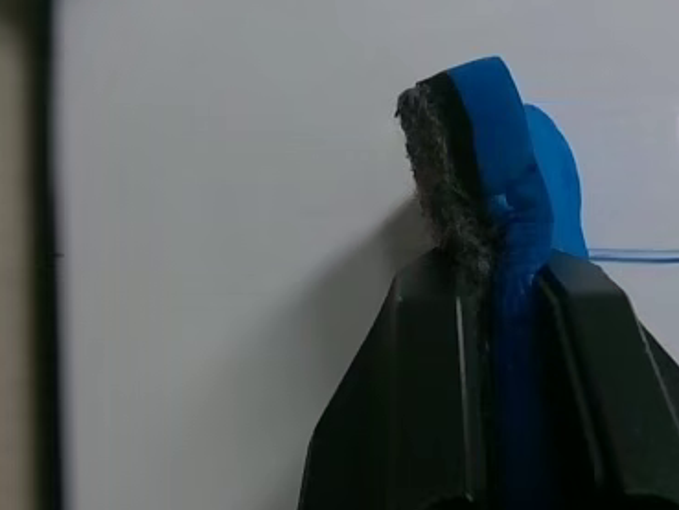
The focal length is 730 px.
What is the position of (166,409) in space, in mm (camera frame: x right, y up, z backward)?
(-28, -25, -123)

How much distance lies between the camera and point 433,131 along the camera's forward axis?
3.66 inches

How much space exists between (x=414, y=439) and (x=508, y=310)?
22 mm

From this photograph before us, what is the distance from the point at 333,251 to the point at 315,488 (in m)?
0.064

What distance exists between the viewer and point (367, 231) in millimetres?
125

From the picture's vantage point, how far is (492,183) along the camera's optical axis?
3.38 inches

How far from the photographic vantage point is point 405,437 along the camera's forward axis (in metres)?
0.063

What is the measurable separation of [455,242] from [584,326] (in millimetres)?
21

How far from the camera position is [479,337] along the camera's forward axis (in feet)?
0.251

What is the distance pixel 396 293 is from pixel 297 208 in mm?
53

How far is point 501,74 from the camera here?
0.302 ft

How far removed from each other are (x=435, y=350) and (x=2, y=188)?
10.3cm

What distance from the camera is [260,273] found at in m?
0.127

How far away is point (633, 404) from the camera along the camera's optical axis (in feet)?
0.210

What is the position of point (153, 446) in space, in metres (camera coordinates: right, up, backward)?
(-0.029, -0.030, -0.122)

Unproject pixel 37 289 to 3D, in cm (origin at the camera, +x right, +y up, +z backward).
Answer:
(-5.4, -0.6, -13.8)

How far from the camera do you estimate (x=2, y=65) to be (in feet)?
0.488
